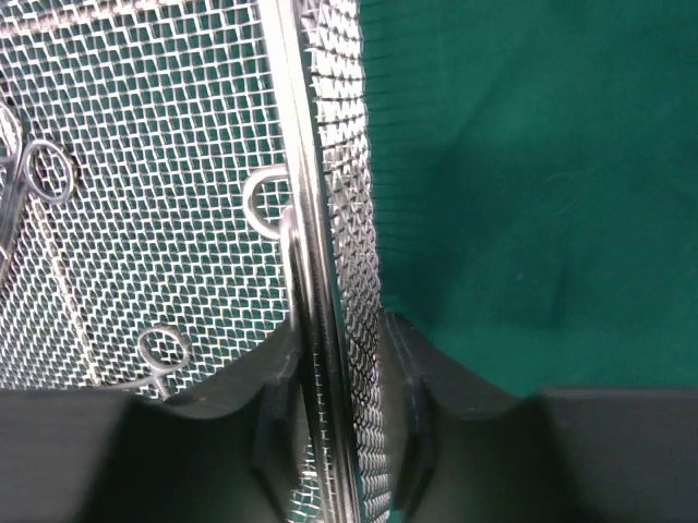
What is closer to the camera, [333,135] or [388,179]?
[333,135]

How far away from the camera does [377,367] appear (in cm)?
14.8

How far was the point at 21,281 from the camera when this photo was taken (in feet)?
0.707

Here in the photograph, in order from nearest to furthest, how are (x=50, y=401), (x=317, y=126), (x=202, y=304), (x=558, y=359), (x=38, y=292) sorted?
(x=50, y=401), (x=317, y=126), (x=558, y=359), (x=202, y=304), (x=38, y=292)

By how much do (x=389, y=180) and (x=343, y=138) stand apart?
3.3cm

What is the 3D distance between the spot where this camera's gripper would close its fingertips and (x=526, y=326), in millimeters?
67

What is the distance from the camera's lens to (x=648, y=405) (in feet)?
0.105

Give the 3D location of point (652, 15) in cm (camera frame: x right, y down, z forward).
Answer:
(8.0, -6.4, 11.1)

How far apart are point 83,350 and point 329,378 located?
0.166 meters

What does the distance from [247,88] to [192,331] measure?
0.110 m

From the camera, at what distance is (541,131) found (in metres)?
0.129

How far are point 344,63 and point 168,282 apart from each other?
4.81 inches

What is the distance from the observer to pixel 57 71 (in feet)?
0.538

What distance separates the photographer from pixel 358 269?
0.131 m

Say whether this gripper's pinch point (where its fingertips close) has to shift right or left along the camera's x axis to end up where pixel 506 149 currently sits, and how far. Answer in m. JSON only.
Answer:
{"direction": "right", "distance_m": 0.053}

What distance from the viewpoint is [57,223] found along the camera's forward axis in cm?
19.3

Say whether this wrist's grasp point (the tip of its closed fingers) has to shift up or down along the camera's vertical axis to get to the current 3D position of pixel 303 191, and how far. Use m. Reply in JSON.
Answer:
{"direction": "up", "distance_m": 0.036}

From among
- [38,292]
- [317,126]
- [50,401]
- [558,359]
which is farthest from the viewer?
[38,292]

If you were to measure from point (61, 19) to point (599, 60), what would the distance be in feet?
0.596

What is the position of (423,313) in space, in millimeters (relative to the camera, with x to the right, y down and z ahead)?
(29, 20, 162)

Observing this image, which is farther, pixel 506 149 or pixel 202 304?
pixel 202 304

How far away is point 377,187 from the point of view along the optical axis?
0.149 metres

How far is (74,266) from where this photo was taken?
0.662 ft

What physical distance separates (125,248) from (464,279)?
144mm

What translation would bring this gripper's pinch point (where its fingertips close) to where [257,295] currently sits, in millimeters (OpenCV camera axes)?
(-34, -4, 28)

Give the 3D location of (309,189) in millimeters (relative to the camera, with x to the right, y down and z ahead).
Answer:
(-9, -18, 109)

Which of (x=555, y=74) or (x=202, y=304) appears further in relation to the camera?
(x=202, y=304)
